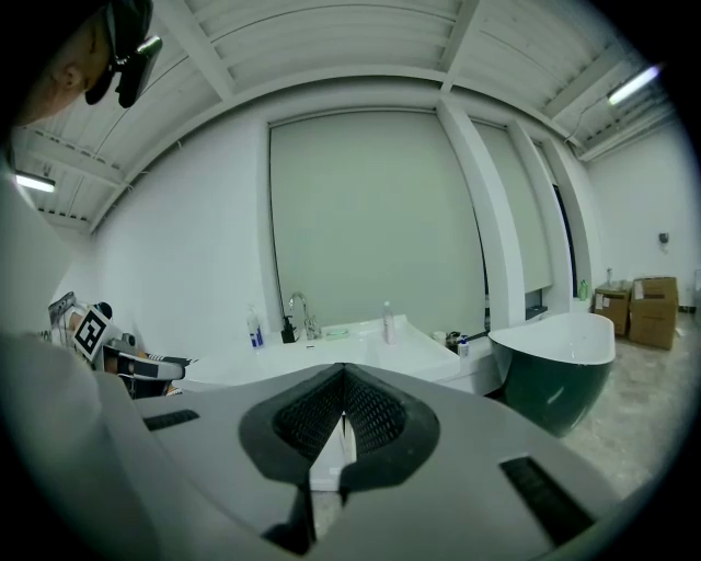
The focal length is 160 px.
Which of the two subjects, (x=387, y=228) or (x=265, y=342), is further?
(x=387, y=228)

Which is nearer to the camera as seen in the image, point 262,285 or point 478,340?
point 262,285

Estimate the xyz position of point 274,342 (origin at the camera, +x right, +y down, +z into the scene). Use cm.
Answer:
(-40.0, 32.5, 82.7)

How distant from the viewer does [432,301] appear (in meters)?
1.087

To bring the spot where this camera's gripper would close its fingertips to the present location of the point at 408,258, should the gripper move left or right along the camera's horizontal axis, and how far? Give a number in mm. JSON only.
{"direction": "right", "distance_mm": 413}

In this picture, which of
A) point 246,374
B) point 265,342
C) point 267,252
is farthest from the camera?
point 267,252

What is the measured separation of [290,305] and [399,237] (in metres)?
0.817

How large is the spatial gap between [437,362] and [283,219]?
1.185 meters

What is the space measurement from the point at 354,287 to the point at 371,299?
0.142m

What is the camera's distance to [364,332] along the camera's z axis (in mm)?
825

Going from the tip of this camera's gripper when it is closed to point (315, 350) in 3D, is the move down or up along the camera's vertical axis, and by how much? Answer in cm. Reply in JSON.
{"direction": "down", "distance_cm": 24.9}

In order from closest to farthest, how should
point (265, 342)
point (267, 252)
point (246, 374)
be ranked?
1. point (246, 374)
2. point (265, 342)
3. point (267, 252)

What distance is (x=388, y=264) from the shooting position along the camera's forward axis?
1084mm

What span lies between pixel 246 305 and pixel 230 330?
0.227 meters

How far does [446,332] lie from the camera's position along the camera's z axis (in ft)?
3.578

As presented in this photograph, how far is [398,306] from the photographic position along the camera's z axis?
1.088m

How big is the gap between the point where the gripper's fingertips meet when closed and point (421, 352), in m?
0.496

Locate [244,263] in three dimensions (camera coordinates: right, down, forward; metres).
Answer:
(-0.626, -0.115, 0.906)

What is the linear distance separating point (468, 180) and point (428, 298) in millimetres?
1021

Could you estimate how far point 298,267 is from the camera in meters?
1.086

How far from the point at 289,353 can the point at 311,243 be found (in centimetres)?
70.3

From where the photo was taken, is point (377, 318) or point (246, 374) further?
point (377, 318)

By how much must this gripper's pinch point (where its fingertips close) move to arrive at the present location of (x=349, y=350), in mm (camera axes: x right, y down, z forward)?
(14, 231, 560)

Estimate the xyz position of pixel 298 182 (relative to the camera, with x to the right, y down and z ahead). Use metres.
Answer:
(-0.364, -0.733, 1.079)

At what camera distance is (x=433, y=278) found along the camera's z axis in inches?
42.68

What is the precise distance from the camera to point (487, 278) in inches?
41.34

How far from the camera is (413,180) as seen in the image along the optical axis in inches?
42.28
